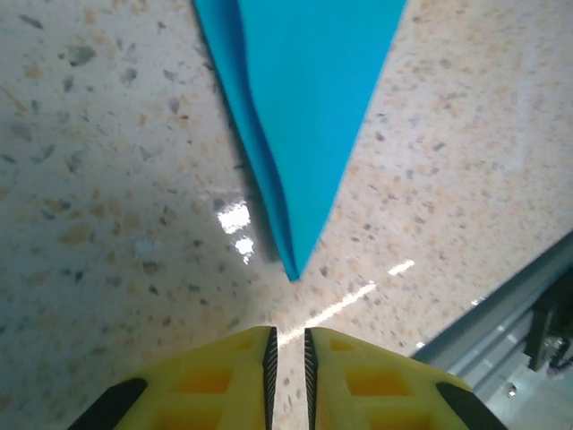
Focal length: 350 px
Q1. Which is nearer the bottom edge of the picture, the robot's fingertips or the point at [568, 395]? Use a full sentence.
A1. The point at [568, 395] is nearer the bottom of the picture than the robot's fingertips.

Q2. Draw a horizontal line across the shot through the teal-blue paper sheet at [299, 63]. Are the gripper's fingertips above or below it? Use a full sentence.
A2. In the shot, the gripper's fingertips are below the teal-blue paper sheet at [299, 63].

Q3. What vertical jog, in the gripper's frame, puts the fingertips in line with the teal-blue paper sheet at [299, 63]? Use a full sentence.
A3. The TCP, moving up or down in the end effector's frame to center on the teal-blue paper sheet at [299, 63], needs to go 6.7 cm up.

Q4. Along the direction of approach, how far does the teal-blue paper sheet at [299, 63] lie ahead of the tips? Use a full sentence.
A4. Only counting the approach direction, the teal-blue paper sheet at [299, 63] is forward of the fingertip plane by 2.5 cm.

